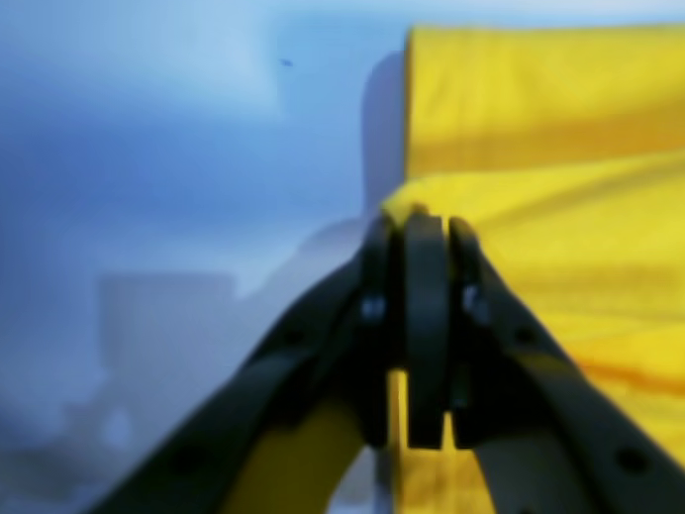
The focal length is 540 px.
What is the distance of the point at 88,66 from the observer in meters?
0.19

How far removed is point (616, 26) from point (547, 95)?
0.099 feet

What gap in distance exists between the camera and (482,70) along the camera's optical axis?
0.529 ft

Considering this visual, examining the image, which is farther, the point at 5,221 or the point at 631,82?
the point at 5,221

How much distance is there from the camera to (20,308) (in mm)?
215

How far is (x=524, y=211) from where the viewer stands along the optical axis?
0.16 m

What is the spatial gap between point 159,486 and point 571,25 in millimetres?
163

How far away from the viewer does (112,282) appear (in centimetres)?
20.5

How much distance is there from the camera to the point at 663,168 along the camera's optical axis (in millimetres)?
154

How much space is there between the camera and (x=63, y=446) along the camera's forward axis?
0.733 feet

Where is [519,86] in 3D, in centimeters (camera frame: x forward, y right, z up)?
(15.8, 5.3, 5.1)

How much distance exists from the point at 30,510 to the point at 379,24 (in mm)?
233

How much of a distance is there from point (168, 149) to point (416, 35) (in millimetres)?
90

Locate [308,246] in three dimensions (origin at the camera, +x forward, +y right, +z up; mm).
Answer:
(188, -11, 3)

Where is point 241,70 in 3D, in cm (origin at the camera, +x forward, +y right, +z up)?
(18.3, -3.2, 6.0)

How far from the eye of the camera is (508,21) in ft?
0.53

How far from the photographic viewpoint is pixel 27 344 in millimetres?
218

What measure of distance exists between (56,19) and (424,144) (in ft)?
0.42

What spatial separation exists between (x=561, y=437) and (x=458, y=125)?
117 mm
